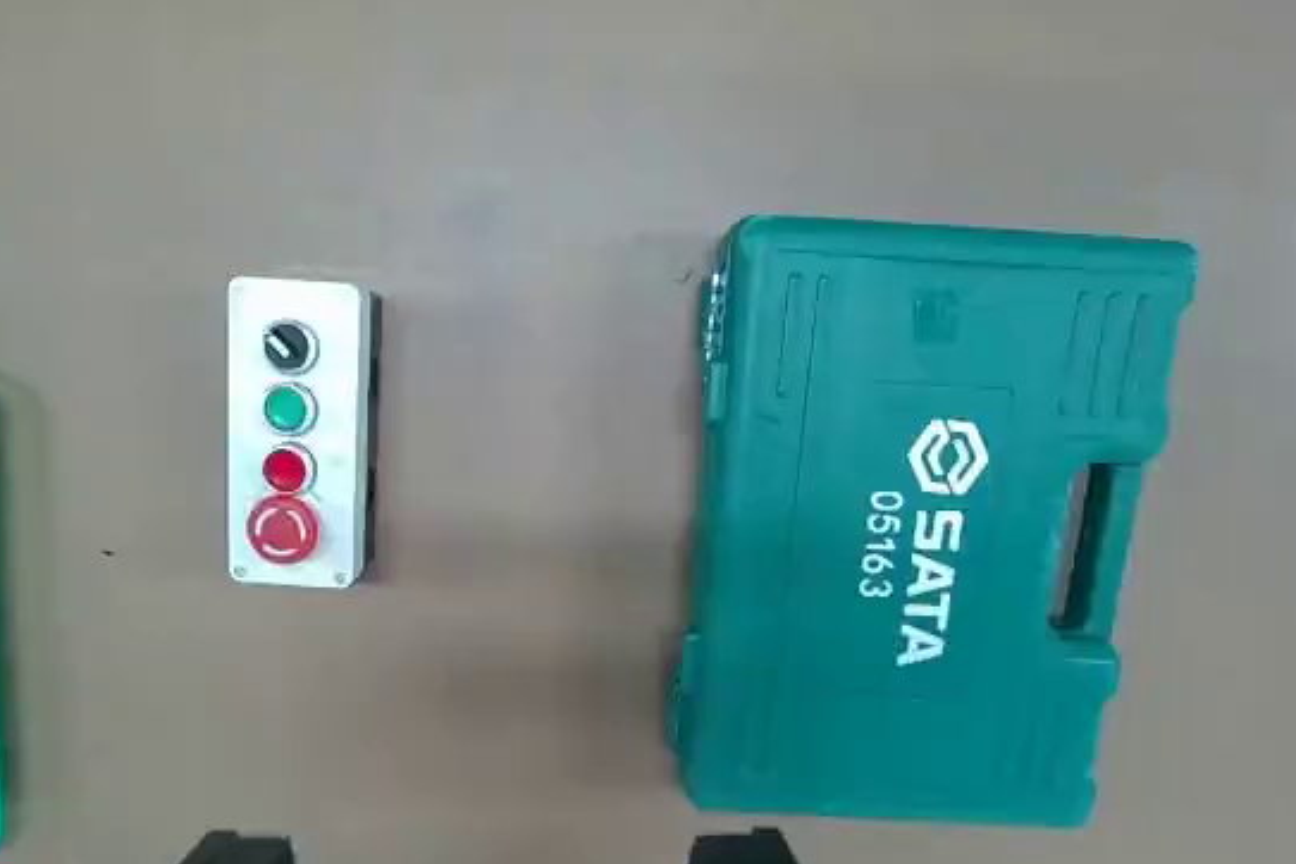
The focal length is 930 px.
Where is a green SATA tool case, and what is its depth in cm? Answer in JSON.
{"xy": [934, 399], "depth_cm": 50.1}
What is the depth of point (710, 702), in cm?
53.8
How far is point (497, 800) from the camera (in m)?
0.632
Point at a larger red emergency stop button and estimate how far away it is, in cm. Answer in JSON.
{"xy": [280, 523], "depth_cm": 50.8}
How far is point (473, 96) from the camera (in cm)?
53.4
